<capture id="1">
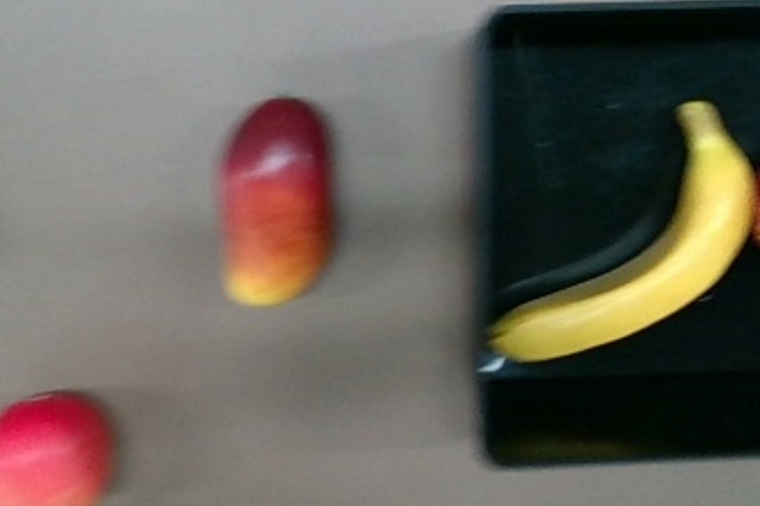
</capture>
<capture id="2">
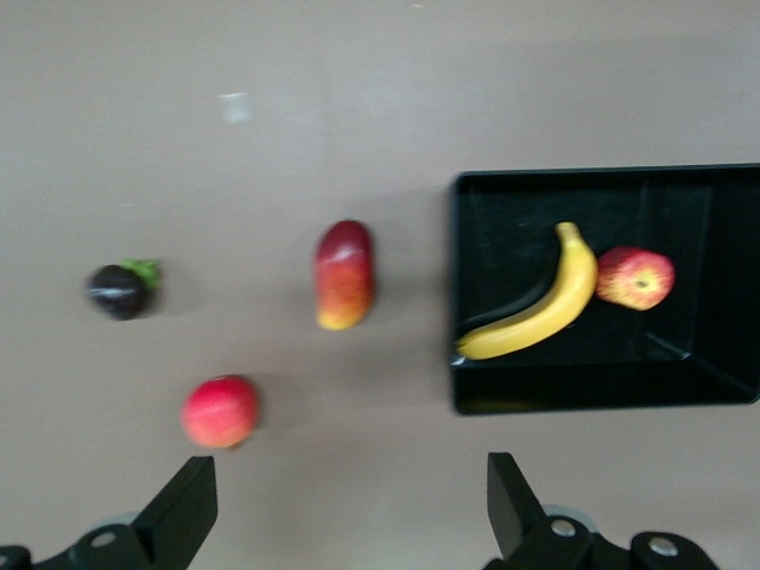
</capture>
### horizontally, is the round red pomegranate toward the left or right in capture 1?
left

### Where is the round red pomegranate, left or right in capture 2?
left

